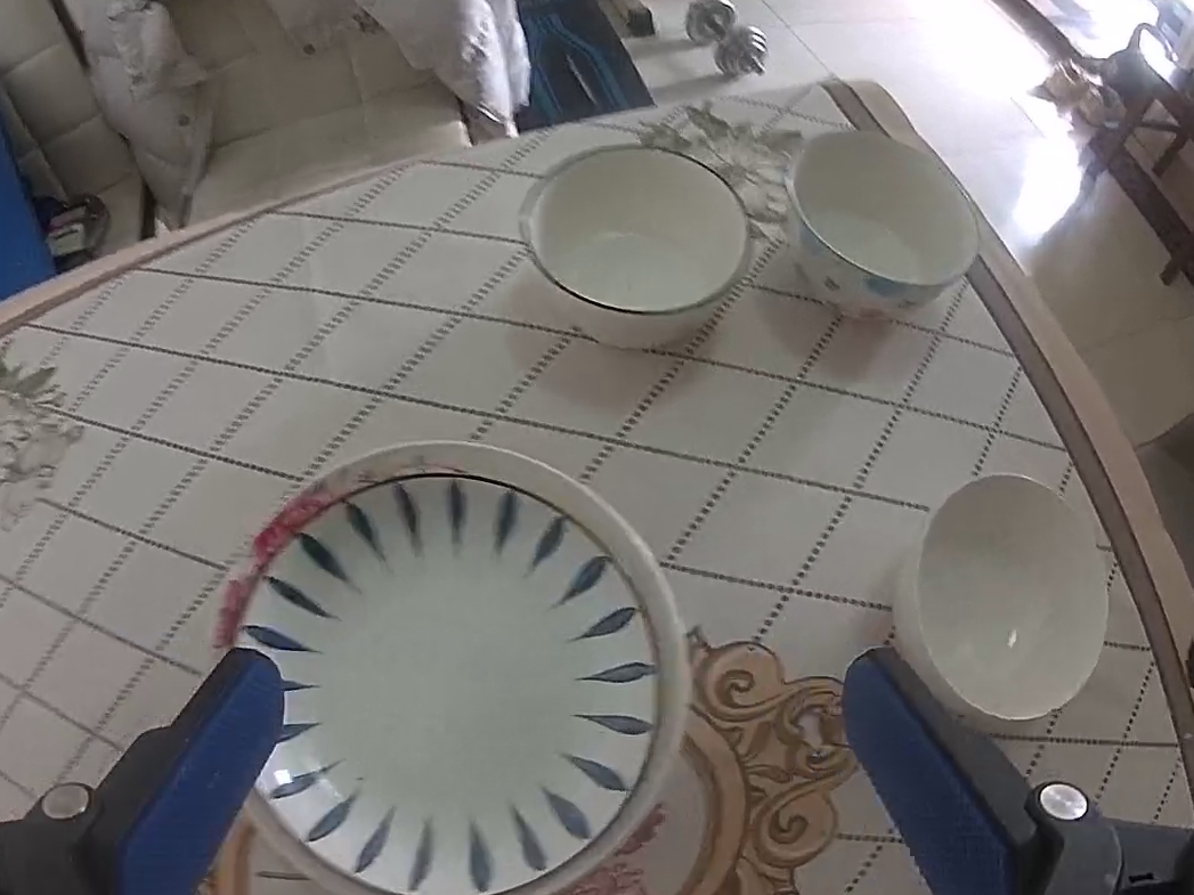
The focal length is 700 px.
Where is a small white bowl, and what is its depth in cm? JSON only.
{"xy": [640, 238], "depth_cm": 39.9}
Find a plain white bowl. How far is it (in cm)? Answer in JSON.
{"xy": [1000, 593], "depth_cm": 31.3}
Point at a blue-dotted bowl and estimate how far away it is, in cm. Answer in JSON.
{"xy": [474, 640], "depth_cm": 29.5}
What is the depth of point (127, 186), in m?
0.877
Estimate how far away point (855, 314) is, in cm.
36.5
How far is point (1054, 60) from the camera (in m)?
1.642
